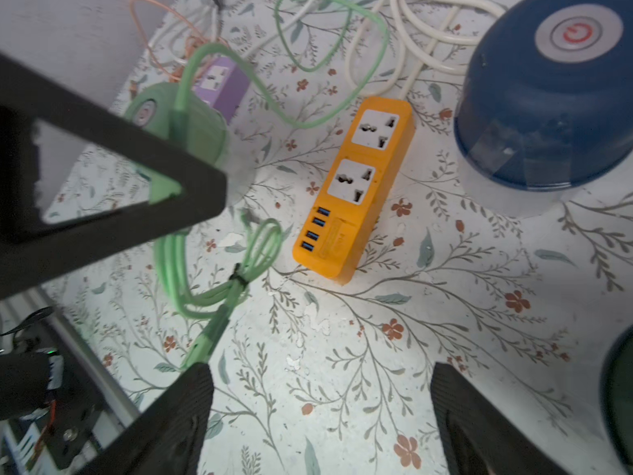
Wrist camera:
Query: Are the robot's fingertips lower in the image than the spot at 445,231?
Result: Yes.
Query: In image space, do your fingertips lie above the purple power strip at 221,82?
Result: No.
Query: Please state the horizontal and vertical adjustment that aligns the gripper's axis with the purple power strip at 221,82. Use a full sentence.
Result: Move the gripper 5.2 in to the left and 3.3 in up.
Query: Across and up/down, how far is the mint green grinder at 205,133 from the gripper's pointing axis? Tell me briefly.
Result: You'd move 4.2 in to the left and 1.8 in up.
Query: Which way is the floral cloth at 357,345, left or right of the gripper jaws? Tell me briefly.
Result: My answer: right.
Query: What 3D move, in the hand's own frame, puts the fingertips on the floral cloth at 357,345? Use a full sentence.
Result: The gripper should go 1.1 in to the right, 3.7 in down and 3.8 in forward.
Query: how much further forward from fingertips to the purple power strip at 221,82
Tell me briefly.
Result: Around 12.8 in forward.
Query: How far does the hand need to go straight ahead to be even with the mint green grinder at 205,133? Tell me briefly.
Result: Close to 7.6 in.
